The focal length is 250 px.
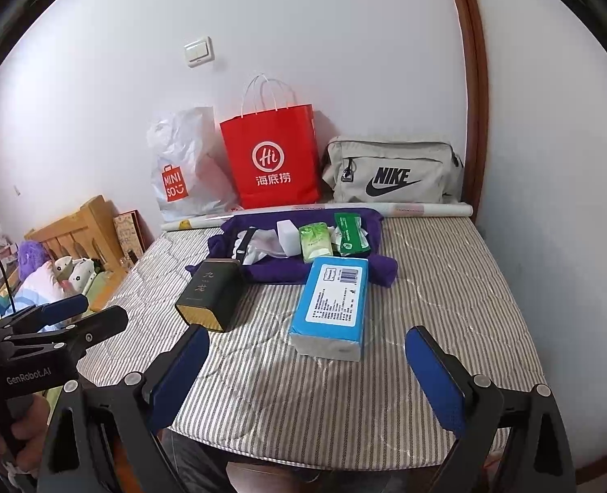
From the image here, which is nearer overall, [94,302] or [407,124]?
[407,124]

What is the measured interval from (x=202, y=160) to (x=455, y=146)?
0.752 m

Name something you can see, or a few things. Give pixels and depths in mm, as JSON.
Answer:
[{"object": "striped bed", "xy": [445, 305], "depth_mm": 361}, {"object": "blue tissue pack", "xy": [331, 305], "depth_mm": 327}]

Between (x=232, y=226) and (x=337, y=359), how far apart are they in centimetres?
40.9

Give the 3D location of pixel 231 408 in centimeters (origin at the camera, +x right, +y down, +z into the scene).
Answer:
(-9.7, 21.4, 27.3)

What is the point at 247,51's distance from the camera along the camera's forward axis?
544 mm

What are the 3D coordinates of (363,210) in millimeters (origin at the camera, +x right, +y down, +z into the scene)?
(137, -83, 564)

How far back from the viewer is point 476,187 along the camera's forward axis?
0.646 meters

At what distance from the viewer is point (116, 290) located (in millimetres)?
512

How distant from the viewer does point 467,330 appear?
313 millimetres

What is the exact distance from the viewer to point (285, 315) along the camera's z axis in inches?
15.77

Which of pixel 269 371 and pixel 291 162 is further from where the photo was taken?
pixel 291 162

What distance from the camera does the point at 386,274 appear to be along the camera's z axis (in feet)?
1.324

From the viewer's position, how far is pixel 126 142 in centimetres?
72.2

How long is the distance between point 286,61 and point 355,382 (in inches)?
29.78

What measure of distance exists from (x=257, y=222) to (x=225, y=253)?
0.400ft

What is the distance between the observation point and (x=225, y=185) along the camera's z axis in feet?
2.255

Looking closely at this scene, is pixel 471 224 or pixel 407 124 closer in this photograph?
pixel 471 224
